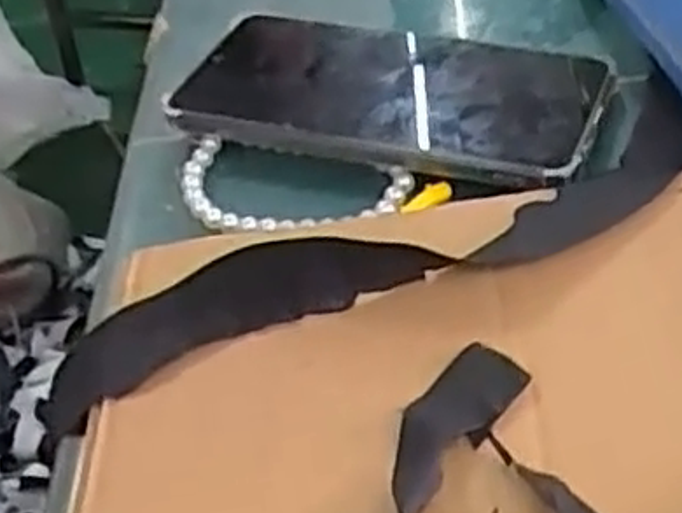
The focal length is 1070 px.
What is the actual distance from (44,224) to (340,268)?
107.7 cm

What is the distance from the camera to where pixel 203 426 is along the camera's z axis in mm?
334

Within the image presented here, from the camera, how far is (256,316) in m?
0.346

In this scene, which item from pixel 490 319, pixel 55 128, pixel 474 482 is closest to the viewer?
pixel 474 482

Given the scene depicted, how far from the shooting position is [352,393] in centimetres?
32.3

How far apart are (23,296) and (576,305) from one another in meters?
1.090

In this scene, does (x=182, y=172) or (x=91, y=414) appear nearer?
(x=91, y=414)

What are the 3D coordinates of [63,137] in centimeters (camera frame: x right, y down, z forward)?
(-41.0, -18.1, 168.6)

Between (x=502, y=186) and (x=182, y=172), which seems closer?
(x=502, y=186)

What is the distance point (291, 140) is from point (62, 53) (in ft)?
5.349

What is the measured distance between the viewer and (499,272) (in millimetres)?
341

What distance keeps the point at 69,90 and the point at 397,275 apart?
57.01 inches

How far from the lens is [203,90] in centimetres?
44.6

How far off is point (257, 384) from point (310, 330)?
2.3cm

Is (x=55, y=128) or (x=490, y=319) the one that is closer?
(x=490, y=319)

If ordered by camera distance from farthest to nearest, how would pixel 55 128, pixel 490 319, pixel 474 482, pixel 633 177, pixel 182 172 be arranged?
1. pixel 55 128
2. pixel 182 172
3. pixel 633 177
4. pixel 490 319
5. pixel 474 482

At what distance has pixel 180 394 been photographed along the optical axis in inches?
13.38

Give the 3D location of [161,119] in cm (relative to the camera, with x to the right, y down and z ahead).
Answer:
(-7.0, -5.5, 44.2)

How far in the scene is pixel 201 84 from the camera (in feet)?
1.467

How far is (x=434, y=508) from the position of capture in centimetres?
28.1

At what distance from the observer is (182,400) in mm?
339

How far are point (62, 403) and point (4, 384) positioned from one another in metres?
0.961

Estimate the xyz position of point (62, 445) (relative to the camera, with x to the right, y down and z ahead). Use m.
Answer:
(-0.083, 0.057, 0.347)
